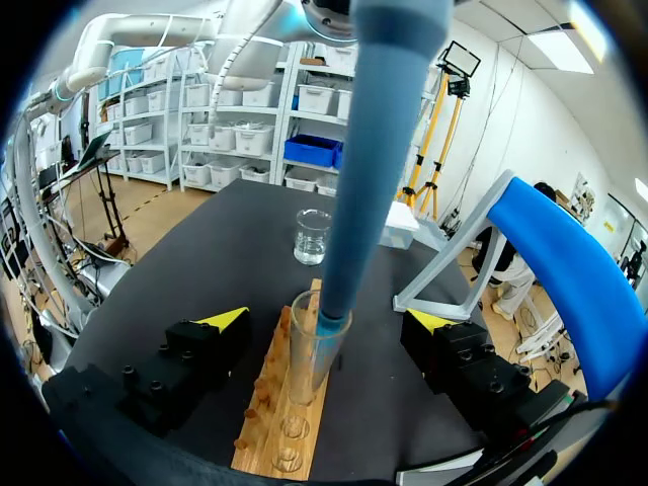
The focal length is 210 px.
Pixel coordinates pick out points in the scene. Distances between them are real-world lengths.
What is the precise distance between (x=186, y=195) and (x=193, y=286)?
2.213 metres

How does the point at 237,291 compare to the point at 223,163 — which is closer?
the point at 237,291

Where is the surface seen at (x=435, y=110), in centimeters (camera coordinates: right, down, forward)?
(80.1, -93.7, 124.5)

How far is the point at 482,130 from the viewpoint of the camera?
1.697 metres

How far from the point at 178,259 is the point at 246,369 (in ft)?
0.786

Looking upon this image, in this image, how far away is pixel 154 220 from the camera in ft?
4.994

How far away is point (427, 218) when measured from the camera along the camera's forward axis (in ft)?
1.954

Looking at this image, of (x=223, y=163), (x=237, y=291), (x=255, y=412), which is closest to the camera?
(x=255, y=412)

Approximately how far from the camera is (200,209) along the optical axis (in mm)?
465

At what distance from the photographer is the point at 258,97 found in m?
1.483

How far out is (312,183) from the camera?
1.878 meters

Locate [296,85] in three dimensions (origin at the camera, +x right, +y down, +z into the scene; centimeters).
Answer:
(-27.2, -127.7, 146.6)

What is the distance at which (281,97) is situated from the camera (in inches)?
56.63

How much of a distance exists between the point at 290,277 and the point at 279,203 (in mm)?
273

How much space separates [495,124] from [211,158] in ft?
10.852

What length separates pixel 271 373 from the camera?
0.663ft

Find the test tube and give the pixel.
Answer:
(307,359)

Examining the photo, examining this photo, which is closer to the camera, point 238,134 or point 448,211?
point 238,134
